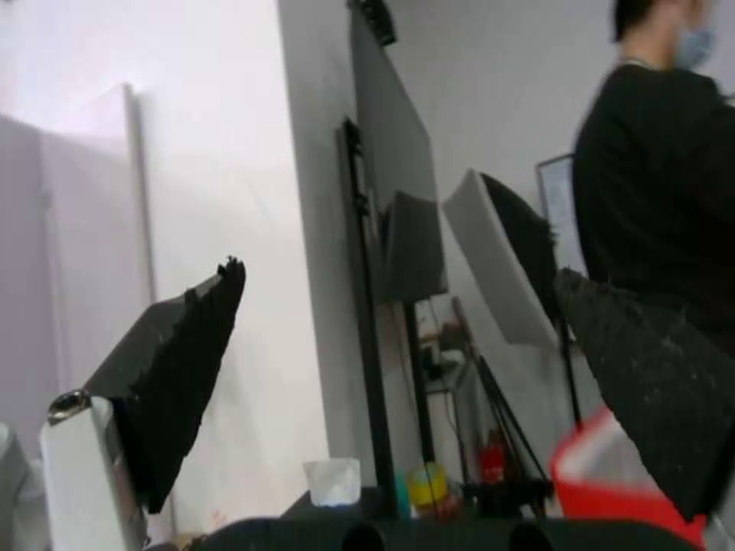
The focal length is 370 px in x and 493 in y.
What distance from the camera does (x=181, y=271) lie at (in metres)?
1.11

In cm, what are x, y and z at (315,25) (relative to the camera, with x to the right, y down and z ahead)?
(-16.7, -58.2, 115.7)

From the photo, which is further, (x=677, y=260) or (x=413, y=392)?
(x=413, y=392)

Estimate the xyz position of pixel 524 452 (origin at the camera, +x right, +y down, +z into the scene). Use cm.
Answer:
(120.8, 103.7, 285.6)

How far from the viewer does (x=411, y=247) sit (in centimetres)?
111.9

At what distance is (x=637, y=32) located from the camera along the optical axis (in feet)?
3.15

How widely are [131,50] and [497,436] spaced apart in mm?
2910

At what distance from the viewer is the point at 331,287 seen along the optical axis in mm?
1048

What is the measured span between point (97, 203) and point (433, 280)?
3.672 feet

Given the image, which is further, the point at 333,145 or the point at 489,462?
the point at 489,462

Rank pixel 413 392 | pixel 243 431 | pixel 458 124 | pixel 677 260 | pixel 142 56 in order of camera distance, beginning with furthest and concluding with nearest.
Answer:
pixel 458 124 > pixel 413 392 > pixel 142 56 > pixel 243 431 > pixel 677 260

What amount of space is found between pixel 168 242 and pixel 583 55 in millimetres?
2958

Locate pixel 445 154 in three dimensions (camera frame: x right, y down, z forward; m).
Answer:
(0.649, -0.750, 3.119)

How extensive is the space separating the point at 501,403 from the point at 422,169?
196.0cm

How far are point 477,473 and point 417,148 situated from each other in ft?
6.46

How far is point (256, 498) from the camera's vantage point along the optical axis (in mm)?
1004

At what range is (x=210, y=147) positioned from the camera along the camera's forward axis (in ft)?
3.50

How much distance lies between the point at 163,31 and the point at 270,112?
1.512 feet

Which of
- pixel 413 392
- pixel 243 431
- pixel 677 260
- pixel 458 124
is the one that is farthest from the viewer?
pixel 458 124

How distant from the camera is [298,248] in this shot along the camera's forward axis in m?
0.96

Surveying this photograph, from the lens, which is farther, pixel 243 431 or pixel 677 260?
pixel 243 431

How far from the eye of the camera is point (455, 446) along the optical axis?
1.94m

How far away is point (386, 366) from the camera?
123.9 centimetres
